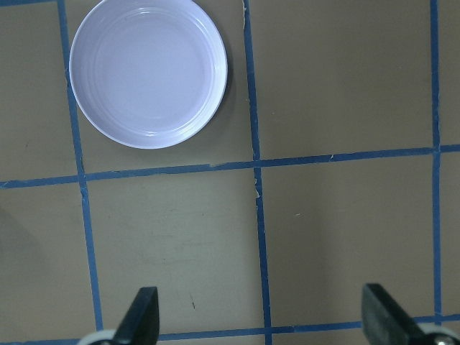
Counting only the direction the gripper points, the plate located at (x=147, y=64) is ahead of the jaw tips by 30.2 cm.
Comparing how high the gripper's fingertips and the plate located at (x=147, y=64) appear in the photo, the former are lower.
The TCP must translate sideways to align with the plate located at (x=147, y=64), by 12.7 cm to the left.
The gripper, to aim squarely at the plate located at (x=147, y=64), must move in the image up.
